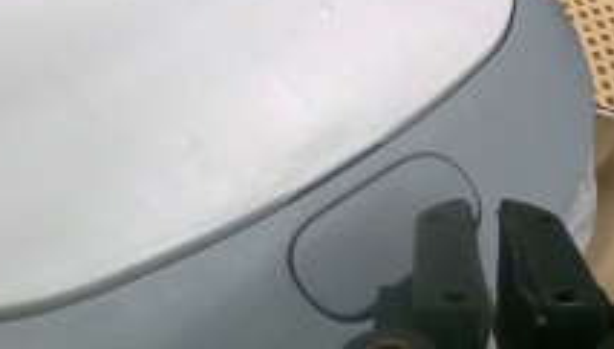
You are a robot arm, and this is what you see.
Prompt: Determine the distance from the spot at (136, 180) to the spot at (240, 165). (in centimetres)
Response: 1.8 centimeters

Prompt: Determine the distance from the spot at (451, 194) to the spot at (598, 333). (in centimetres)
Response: 5.8 centimeters

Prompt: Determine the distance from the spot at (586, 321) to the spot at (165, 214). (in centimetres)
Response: 7.5 centimeters

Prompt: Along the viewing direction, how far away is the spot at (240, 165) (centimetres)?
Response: 12.3 centimeters

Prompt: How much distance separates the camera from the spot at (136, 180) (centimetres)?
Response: 11.9 centimeters

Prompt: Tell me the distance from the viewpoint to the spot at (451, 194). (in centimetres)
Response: 12.6 centimeters

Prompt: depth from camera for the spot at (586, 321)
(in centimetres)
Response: 7.0 centimeters

